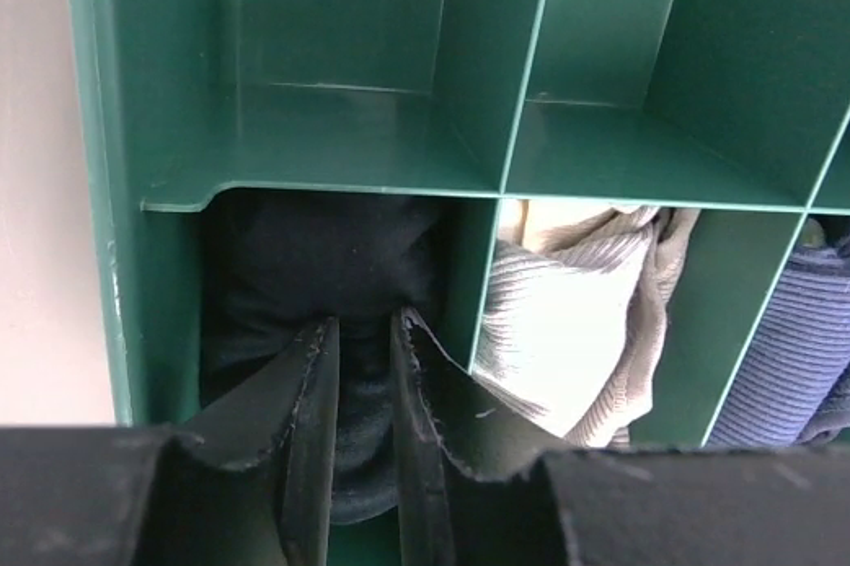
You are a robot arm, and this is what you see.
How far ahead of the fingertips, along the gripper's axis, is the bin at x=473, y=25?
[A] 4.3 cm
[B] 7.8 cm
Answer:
A
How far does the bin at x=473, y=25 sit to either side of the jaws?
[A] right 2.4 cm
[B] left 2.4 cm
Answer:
A
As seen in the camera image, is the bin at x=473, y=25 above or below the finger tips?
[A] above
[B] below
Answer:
A
